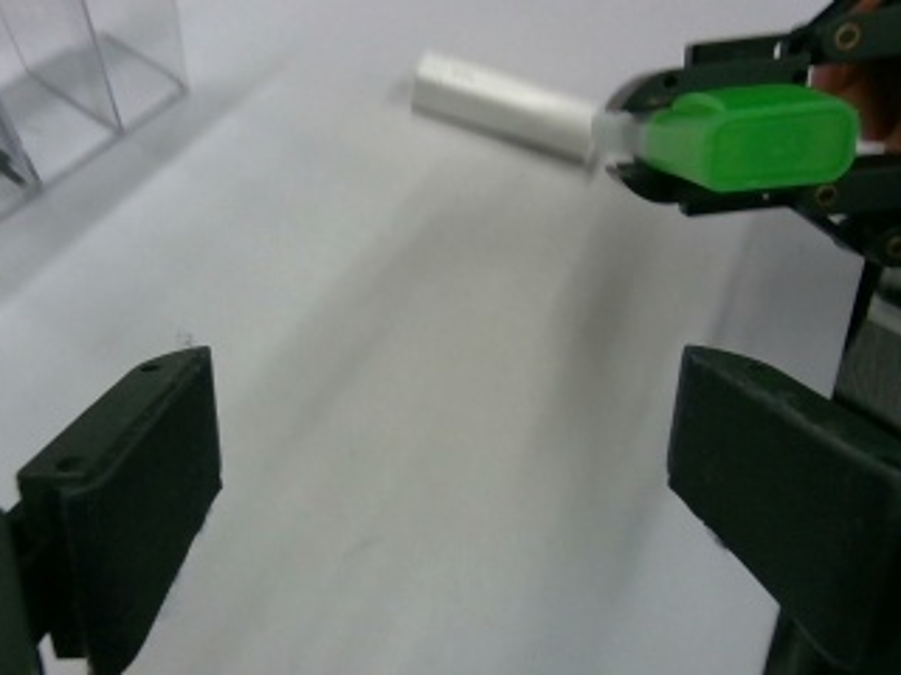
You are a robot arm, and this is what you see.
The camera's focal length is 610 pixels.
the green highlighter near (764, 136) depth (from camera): 13 centimeters
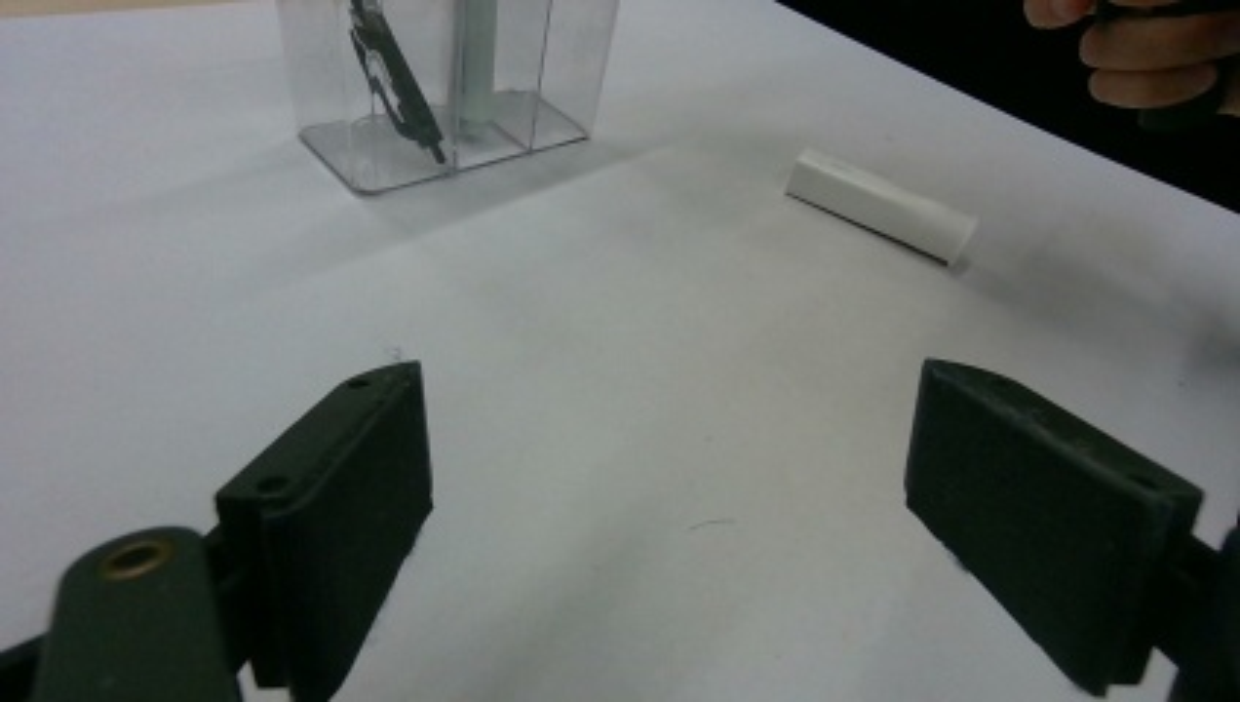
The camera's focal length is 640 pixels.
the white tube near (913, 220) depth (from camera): 30 centimeters
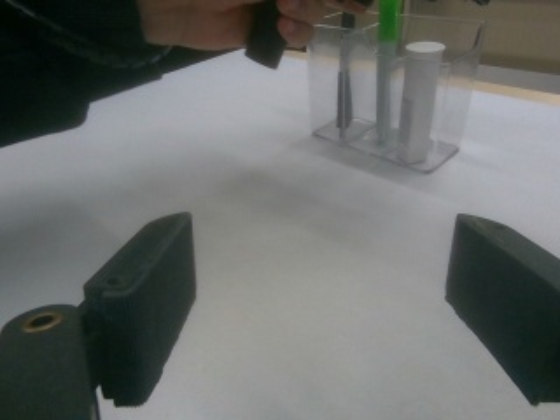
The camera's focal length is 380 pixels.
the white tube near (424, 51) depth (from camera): 26 centimeters
